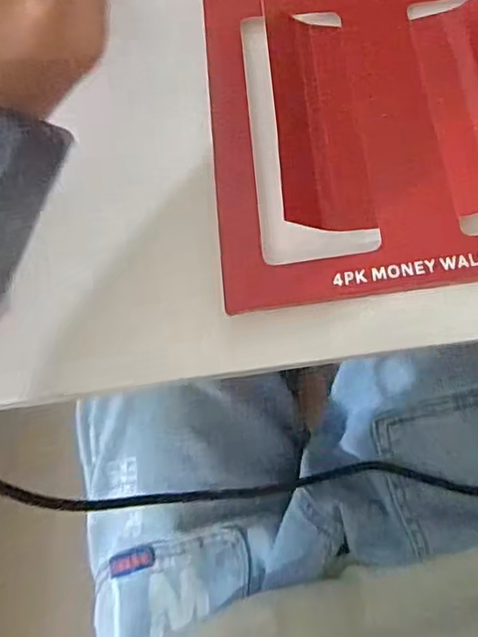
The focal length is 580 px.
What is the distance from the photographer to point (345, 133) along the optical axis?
29.0 cm

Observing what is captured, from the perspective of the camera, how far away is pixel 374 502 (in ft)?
1.280

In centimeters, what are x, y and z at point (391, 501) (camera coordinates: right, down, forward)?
(9.8, 10.5, 38.9)

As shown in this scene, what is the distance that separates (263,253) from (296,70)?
0.104 meters

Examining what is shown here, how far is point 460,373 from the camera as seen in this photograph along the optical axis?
15.43 inches

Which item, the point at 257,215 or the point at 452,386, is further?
the point at 452,386

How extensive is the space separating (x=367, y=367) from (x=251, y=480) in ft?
0.330

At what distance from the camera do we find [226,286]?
0.947 feet

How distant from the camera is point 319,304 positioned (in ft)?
0.924

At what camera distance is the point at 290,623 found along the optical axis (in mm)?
349

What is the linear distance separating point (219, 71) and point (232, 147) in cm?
4.7

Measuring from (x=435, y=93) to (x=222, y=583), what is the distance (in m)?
0.315

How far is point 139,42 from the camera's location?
31.0 cm

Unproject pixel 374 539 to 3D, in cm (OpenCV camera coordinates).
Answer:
(8.5, 12.3, 38.3)

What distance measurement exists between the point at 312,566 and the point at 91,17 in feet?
1.036

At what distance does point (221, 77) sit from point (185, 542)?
10.82 inches

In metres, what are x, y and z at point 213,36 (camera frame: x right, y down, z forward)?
(-0.015, -0.160, 0.308)

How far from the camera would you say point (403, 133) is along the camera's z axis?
0.287m

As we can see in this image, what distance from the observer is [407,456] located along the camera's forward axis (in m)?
0.395
